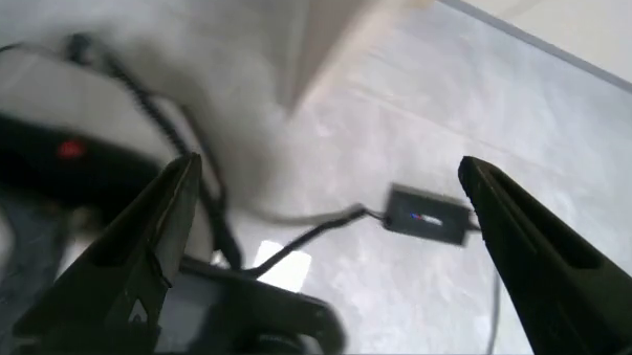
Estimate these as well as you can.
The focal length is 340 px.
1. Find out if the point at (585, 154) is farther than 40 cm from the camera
Yep
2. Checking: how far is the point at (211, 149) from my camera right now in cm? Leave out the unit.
76.1
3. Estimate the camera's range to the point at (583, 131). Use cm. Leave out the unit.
95.7
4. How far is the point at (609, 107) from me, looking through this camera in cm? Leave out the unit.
97.5
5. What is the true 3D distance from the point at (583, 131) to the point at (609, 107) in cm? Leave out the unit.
11.1
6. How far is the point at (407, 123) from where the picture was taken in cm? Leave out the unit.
84.7
